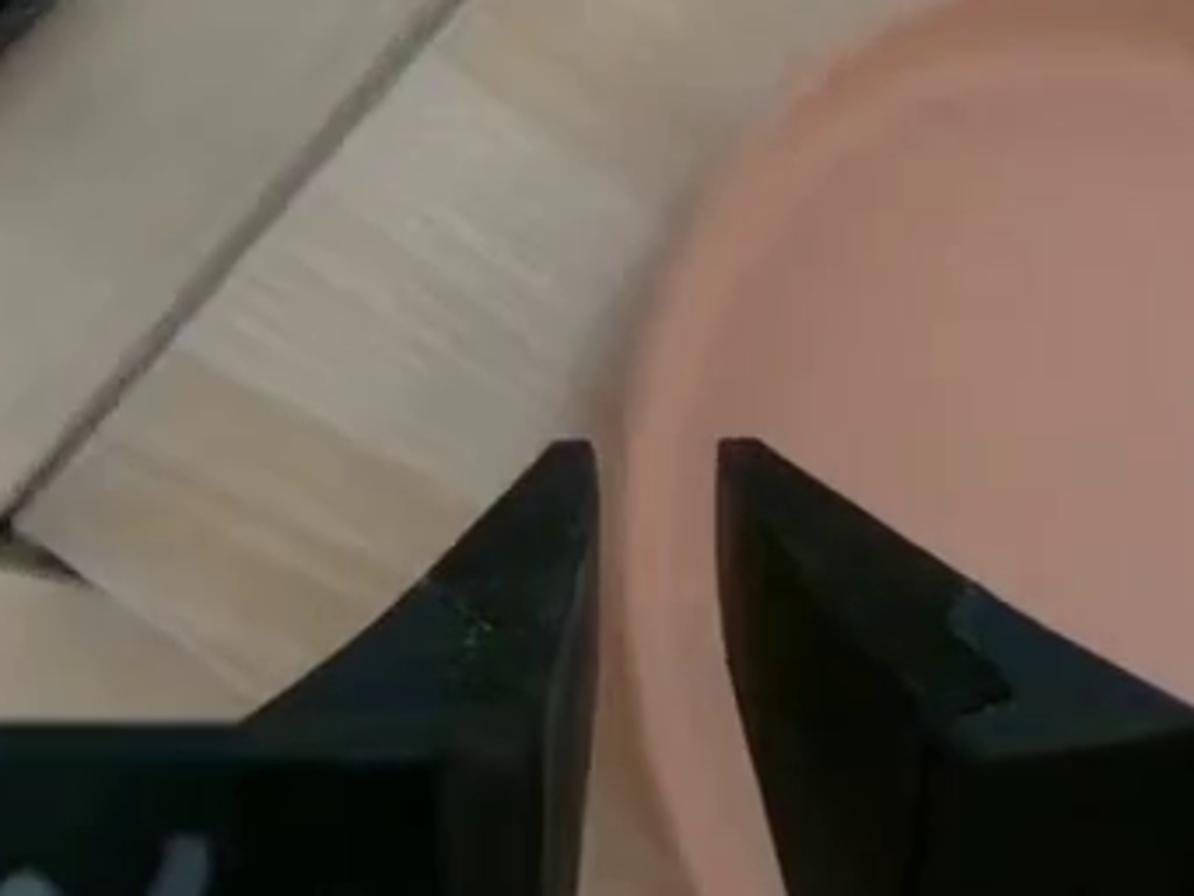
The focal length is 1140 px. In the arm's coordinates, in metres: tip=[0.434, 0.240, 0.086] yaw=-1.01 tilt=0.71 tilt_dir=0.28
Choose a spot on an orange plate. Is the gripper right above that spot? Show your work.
Orange plate: pixel (1132, 281)
Going straight down, the gripper lands at: (550, 530)
Error right in the image: about 0.099 m
Error up in the image: about 0.043 m
Image right, in the arm's axes = (cos(yaw), sin(yaw)) = (cos(-1.01), sin(-1.01)) = (0.532, -0.847)
Image up, in the arm's axes = (-sin(yaw), cos(yaw)) = (0.847, 0.532)
Move = error right * image right + error up * image up = 0.099 * (0.532, -0.847) + 0.043 * (0.847, 0.532) = (0.089, -0.061) m
Target = tip + move = (0.434, 0.240) + (0.089, -0.061) = (0.523, 0.179) m
Distance to move = sqrt(0.089^2 + (-0.061)^2) = 0.108 m
Lined up (within 0.02 m)? 0.108 >= 0.02, so no
